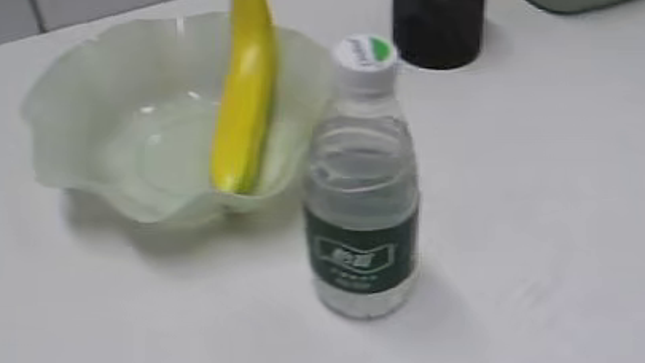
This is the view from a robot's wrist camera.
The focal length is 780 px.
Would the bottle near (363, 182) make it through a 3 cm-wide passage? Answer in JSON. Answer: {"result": false}
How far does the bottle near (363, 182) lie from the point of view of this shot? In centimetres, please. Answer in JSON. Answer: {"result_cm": 38.7}
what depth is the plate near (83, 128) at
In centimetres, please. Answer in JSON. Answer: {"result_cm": 53.6}
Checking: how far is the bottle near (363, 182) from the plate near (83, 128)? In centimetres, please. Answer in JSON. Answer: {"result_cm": 25.0}
